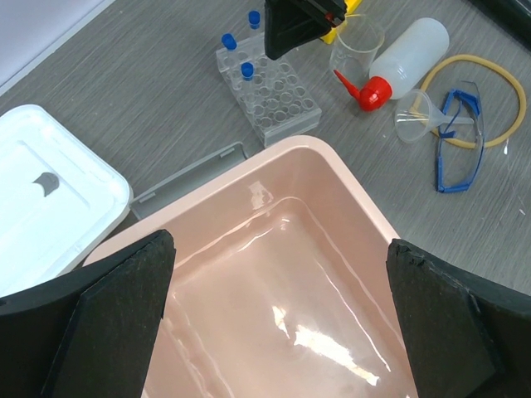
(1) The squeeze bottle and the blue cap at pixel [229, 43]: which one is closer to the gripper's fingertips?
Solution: blue cap
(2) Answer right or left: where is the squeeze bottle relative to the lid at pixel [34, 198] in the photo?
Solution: right
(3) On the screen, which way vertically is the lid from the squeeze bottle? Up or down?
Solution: down
